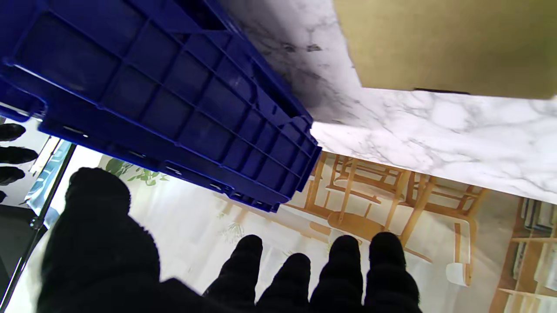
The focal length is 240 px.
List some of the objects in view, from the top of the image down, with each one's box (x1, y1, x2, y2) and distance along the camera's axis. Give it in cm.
blue plastic crate: [0, 0, 321, 211], 15.8 cm
cardboard box: [334, 0, 557, 99], 10.4 cm
wooden chair: [327, 155, 432, 263], 64.3 cm
wooden chair: [326, 156, 411, 230], 64.9 cm
green plant: [105, 158, 168, 186], 90.8 cm
wooden chair: [400, 173, 488, 286], 61.5 cm
wooden bookshelf: [490, 198, 557, 313], 49.2 cm

